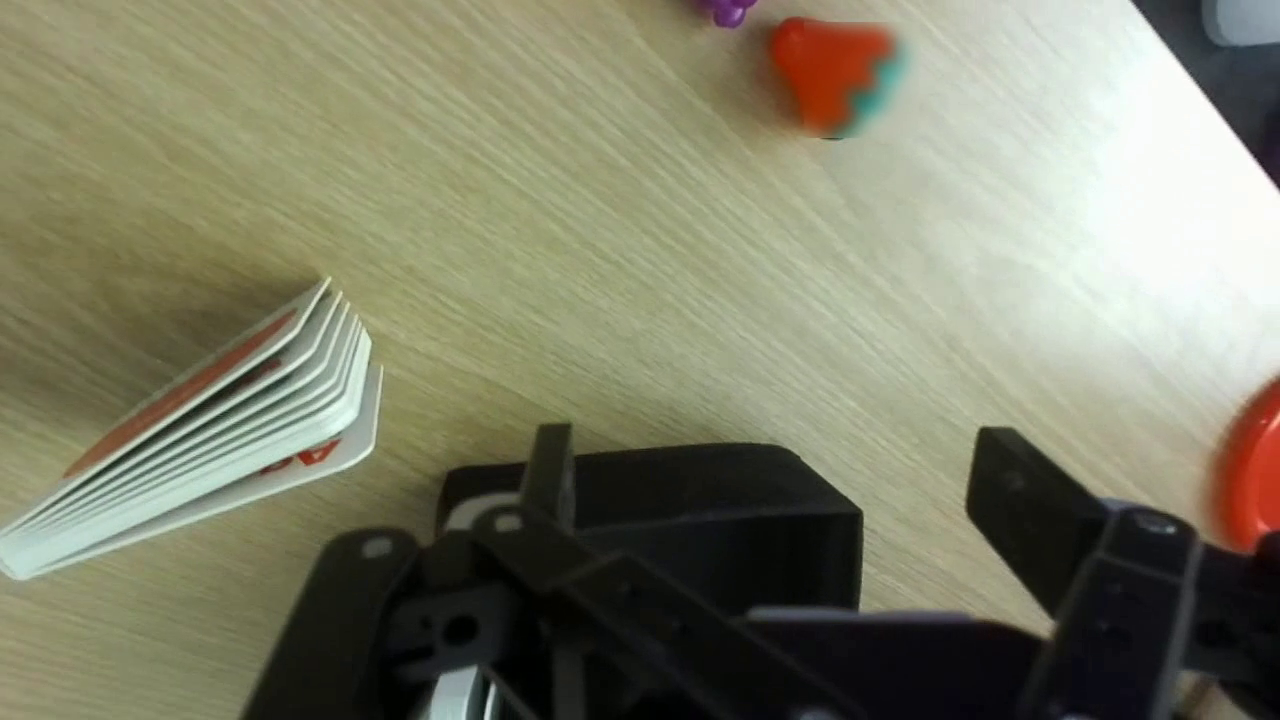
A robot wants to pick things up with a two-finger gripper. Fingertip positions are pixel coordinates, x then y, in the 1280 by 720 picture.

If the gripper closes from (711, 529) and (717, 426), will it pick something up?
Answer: Yes

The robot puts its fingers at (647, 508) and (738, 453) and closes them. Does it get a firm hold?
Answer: No

